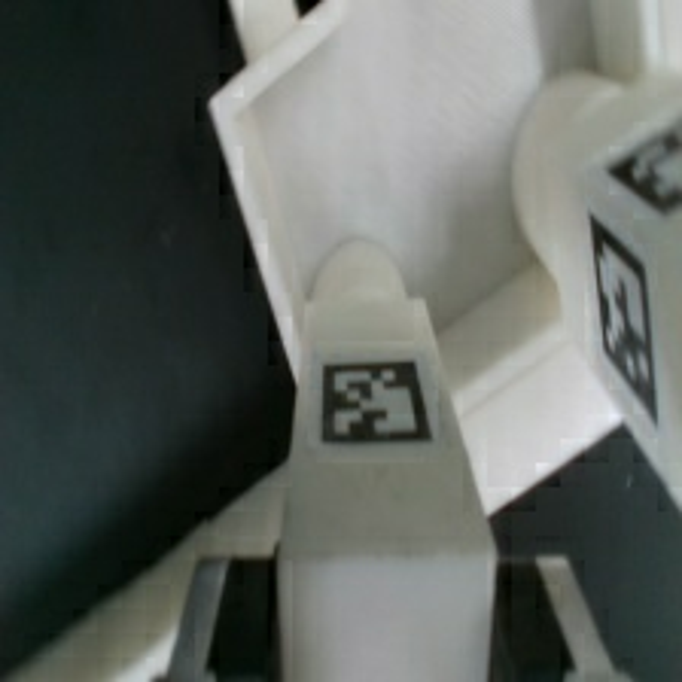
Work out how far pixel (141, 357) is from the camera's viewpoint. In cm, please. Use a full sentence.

The depth of pixel (141, 357) is 15.7 centimetres.

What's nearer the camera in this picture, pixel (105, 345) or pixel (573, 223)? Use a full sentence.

Between pixel (105, 345) and pixel (573, 223), the one closer to the camera is pixel (573, 223).

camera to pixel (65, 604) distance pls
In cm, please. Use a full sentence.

Pixel (65, 604) is at a depth of 17.6 centimetres.

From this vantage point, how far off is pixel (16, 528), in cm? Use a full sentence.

The camera depth at pixel (16, 528) is 16.9 centimetres.

